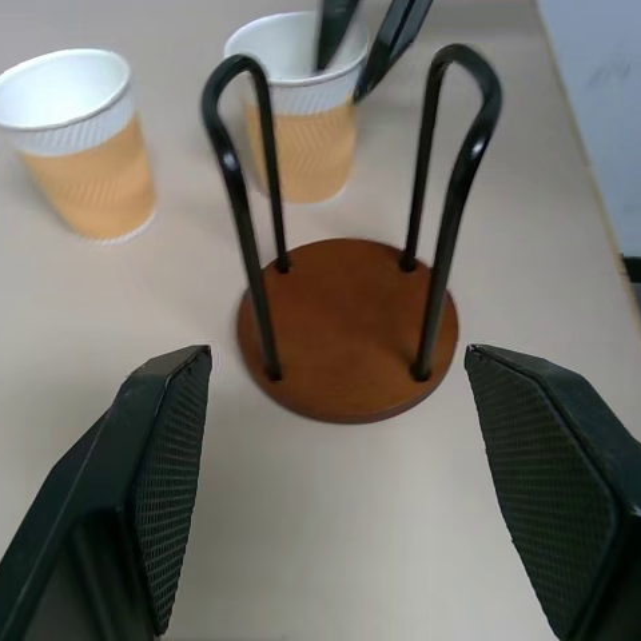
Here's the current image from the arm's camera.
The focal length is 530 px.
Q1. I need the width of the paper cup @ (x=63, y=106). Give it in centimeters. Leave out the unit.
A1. 6.3

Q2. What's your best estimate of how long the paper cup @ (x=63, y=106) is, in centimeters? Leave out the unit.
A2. 10.4

